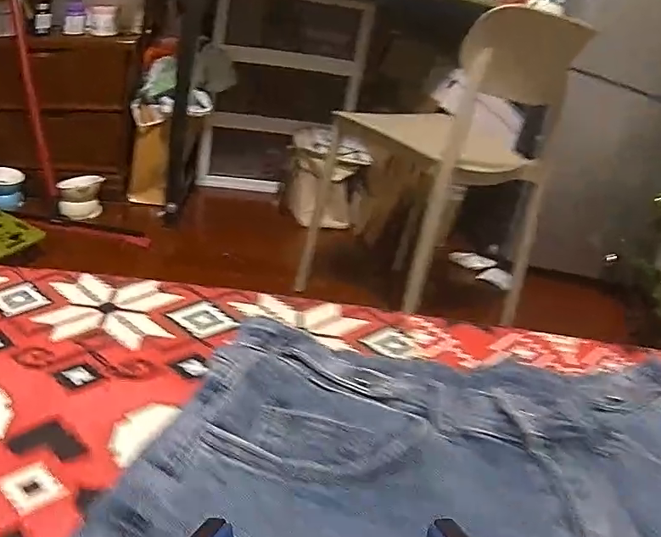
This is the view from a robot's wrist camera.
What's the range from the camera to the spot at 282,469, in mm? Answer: It's roughly 284 millimeters from the lens.
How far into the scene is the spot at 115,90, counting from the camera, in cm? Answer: 165 centimeters, roughly.
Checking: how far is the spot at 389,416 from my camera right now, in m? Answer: Around 0.33 meters.
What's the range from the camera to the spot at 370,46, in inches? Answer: About 73 inches from the camera.
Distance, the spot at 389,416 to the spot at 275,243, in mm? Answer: Looks like 1403 millimeters.
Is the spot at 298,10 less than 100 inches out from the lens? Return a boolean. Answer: true
